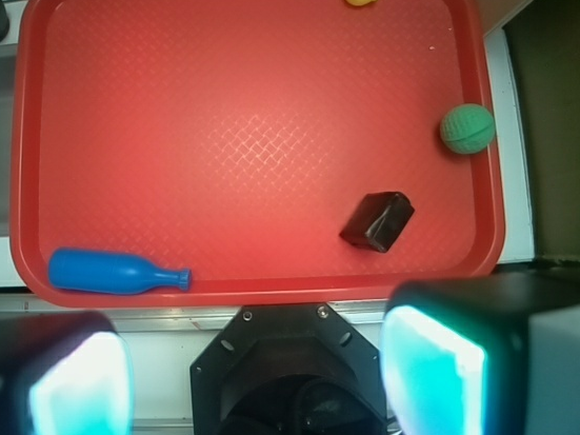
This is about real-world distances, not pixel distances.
point <385, 239> ↔ point <207, 289> distance - 141 millimeters.
estimated depth of point <385, 239> - 259 millimeters.
true distance point <66, 77> to point <535, 211> - 436 millimeters.
point <66, 77> distance from lens - 280 millimeters.
point-to-point distance point <343, 255>–point <573, 147> - 207 millimeters.
point <343, 255> z distance from camera - 295 millimeters.
